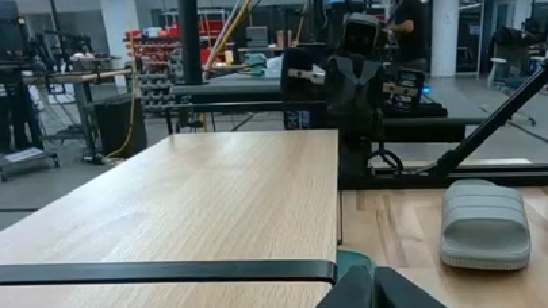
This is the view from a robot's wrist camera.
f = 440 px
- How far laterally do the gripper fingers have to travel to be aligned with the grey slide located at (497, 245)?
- Right 6.1 inches.
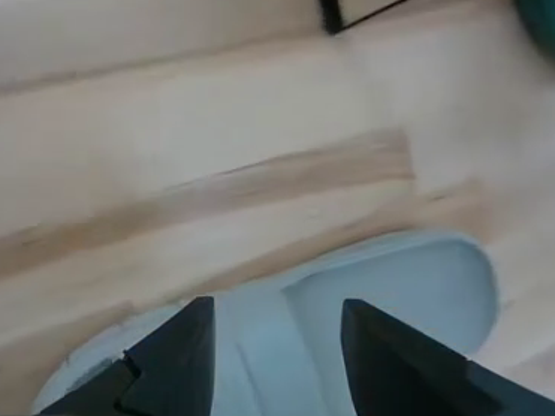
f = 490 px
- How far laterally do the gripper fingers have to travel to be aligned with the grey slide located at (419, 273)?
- Right 3.4 inches.
